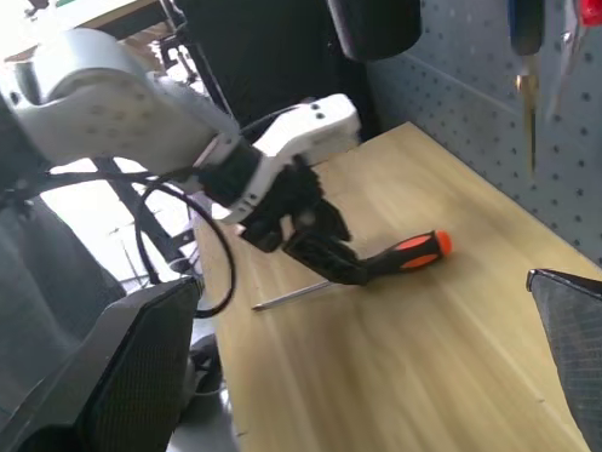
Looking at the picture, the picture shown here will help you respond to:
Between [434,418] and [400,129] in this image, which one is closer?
[434,418]

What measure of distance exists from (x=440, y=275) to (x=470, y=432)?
13.7 centimetres

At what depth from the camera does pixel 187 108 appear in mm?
296

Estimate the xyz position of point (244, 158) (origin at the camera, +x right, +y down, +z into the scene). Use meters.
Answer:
(-0.037, -0.044, 0.318)

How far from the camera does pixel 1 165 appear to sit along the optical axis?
0.916ft

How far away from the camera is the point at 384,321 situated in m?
0.374

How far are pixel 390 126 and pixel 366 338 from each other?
37.0 centimetres

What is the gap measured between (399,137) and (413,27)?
237 mm

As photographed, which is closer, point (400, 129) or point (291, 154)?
point (291, 154)

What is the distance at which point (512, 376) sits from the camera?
30.1cm

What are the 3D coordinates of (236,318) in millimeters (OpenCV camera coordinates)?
(-59, 85, 441)

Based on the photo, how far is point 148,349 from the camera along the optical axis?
0.255ft

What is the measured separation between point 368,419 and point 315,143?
19.0cm

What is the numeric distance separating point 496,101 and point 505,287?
14.9 centimetres

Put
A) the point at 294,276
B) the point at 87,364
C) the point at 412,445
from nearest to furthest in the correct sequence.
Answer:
1. the point at 87,364
2. the point at 412,445
3. the point at 294,276

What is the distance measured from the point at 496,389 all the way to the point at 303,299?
0.183 meters

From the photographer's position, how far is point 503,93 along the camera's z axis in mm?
364

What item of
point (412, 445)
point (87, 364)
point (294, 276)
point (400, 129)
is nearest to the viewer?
point (87, 364)

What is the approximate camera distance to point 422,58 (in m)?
0.475

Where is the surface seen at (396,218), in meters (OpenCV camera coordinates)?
(0.094, -0.007, 0.465)

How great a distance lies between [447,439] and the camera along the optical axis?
286 mm

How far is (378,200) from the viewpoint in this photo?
499 millimetres

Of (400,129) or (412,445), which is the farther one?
(400,129)
